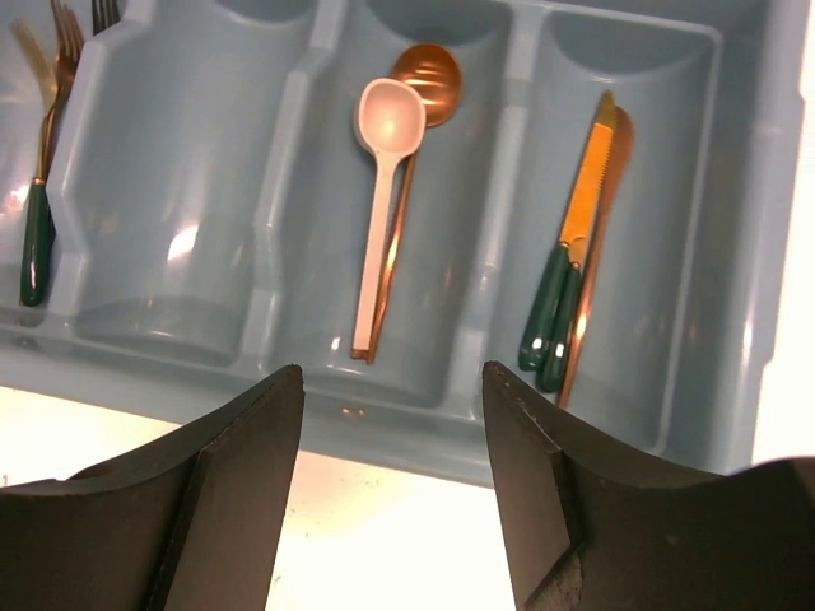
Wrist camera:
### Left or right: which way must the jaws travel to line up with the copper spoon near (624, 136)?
right

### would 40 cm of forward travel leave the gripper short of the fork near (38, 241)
no

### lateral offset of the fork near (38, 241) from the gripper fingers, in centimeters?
24.8 cm left

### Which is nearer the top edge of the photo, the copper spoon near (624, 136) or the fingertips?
the copper spoon near (624, 136)

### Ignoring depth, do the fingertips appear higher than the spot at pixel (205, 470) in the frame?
yes

